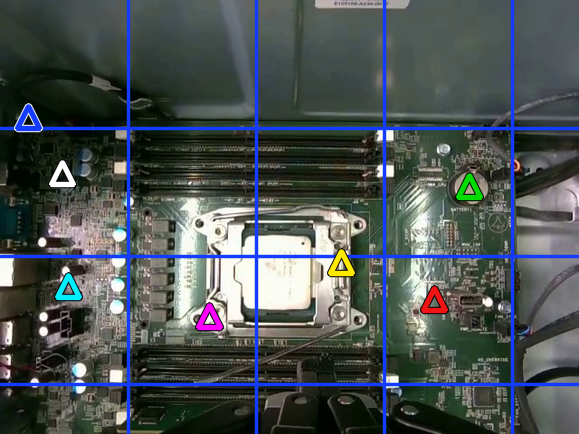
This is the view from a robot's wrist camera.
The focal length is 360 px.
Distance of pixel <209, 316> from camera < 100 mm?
no
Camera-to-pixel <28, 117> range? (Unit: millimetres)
212 mm
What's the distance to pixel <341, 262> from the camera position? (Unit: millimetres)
206 mm
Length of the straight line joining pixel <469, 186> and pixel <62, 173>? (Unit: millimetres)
243 mm
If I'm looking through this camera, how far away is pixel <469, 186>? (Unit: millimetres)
209 mm
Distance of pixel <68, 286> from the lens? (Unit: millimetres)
211 mm
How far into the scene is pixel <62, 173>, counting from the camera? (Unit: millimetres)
216 mm
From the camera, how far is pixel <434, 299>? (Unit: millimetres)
211 mm
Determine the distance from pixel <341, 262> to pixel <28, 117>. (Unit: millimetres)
205 mm
